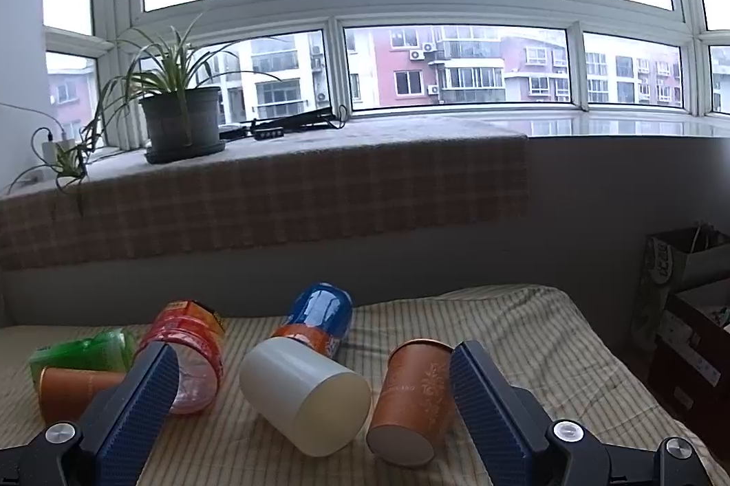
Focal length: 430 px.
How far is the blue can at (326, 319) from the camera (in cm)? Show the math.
Actual size ≈ 6.0 cm
Edge pixels: (292, 306), (348, 328)
Size in pixels = √((348 - 292)² + (328 - 306)²) = 60 px
Distance = focal length · actual size / size in pixels = 430 · 6.0 / 60 = 43.0 cm
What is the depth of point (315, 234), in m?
0.607
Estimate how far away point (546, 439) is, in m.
0.071
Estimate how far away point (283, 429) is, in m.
0.285
